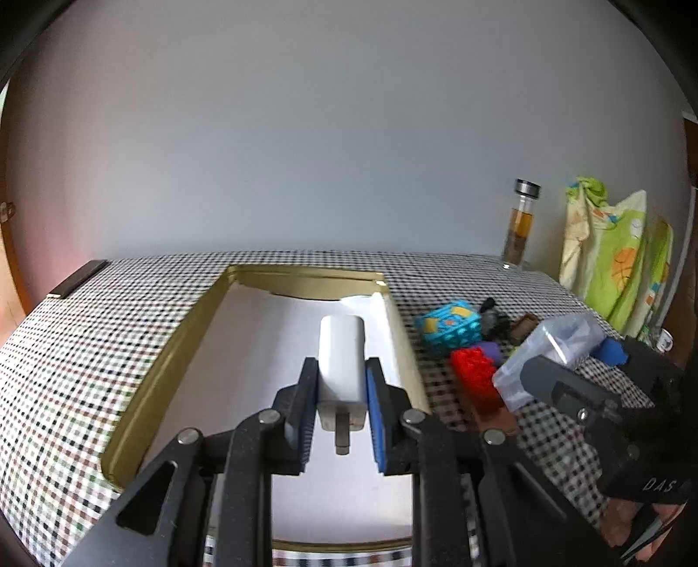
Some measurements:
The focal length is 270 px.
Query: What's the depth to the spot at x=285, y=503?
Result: 12.2 centimetres or so.
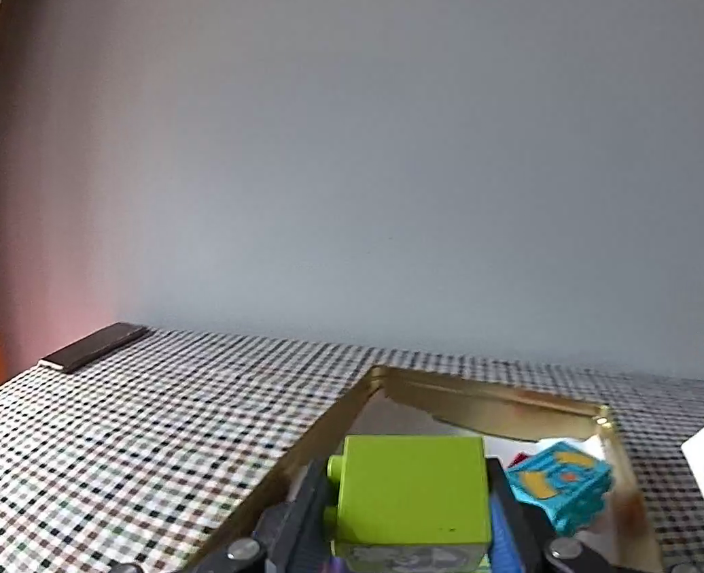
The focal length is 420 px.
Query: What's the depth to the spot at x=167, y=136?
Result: 52.7 centimetres or so.
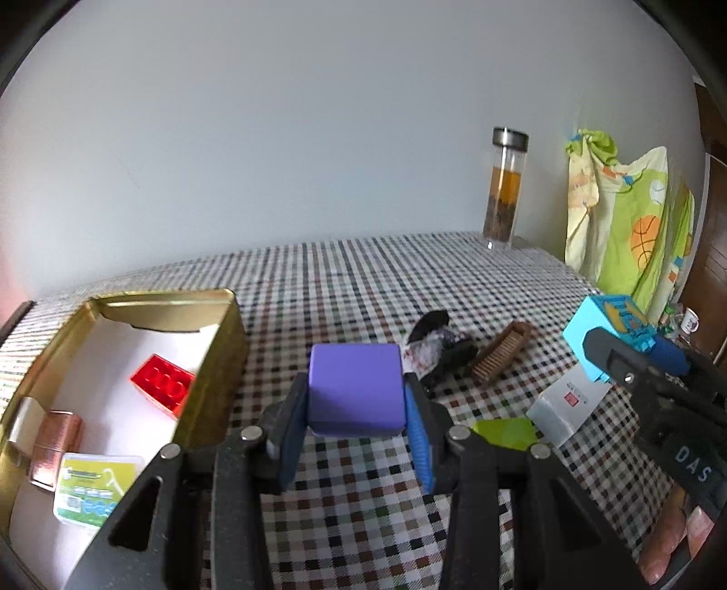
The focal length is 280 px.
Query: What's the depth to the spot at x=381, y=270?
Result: 34.6 centimetres or so.
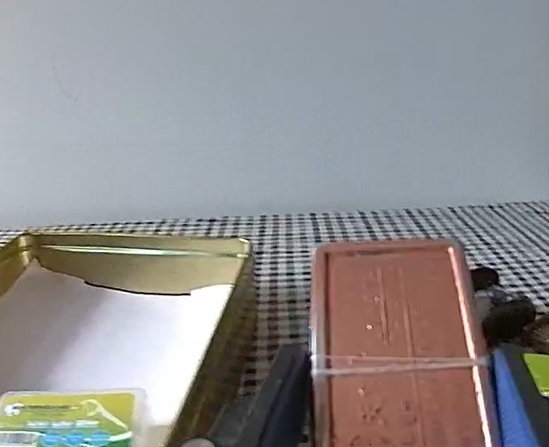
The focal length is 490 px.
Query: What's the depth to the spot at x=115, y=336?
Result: 29.6 centimetres or so.
